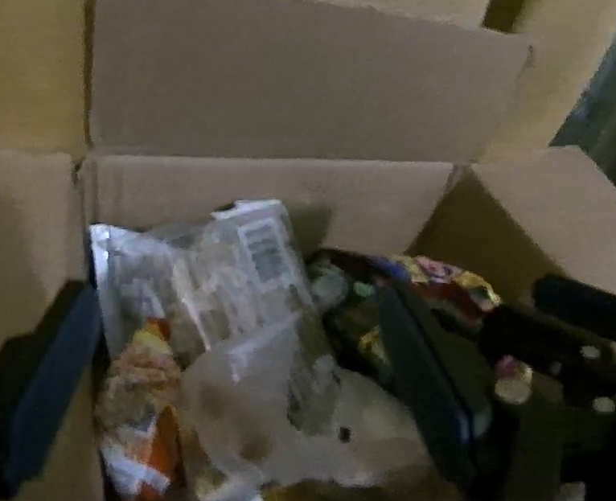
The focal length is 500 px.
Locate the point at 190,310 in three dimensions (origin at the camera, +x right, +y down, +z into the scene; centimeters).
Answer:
(-5.8, 3.1, 24.0)

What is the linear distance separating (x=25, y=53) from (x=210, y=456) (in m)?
0.191

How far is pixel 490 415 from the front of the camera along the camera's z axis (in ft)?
0.249

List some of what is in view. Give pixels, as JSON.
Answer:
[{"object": "clear packet", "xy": [214, 274]}]

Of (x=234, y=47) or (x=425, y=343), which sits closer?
(x=425, y=343)

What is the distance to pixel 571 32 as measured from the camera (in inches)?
10.57

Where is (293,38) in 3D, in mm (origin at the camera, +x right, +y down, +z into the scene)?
(-5, -102, 222)

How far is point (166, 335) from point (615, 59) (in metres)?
0.913

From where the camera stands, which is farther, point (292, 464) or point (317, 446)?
point (317, 446)

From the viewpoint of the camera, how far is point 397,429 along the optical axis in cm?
22.7

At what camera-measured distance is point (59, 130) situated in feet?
0.732

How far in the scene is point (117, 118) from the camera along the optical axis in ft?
0.754

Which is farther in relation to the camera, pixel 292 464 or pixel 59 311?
pixel 292 464

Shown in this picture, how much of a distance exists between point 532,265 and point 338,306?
5.25 inches

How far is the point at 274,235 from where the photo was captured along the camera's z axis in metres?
0.283

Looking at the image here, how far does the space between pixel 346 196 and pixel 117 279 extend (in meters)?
0.158

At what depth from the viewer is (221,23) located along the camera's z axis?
0.203 meters

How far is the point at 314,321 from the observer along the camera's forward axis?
273mm
